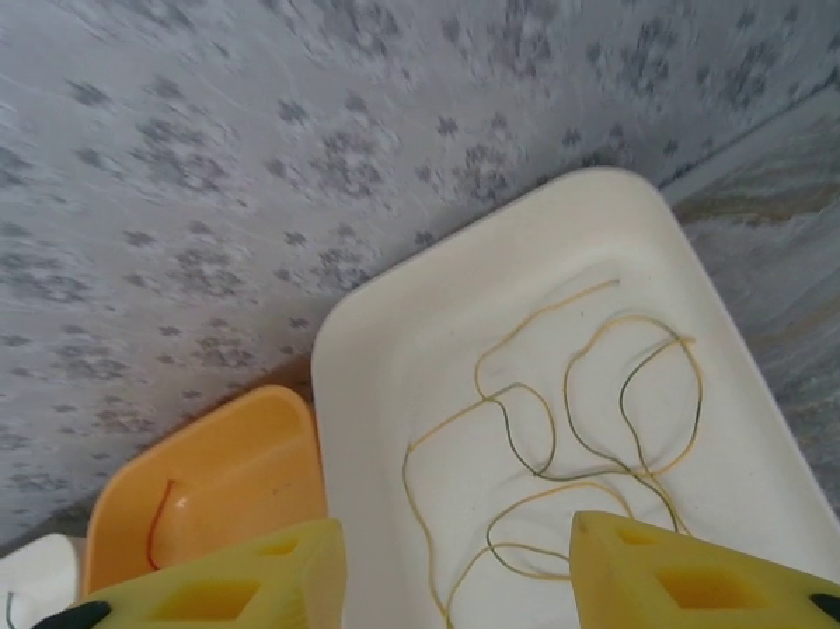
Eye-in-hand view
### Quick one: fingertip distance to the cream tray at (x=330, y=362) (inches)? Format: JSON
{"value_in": 12.2}

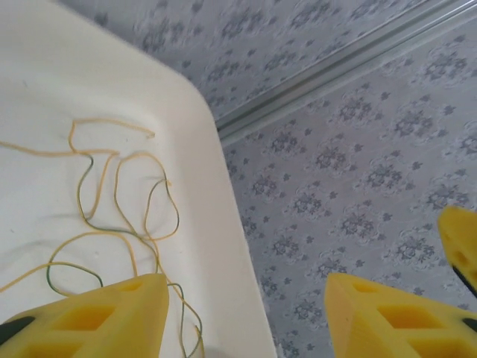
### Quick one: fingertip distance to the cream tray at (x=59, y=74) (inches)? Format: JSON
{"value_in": 10.9}

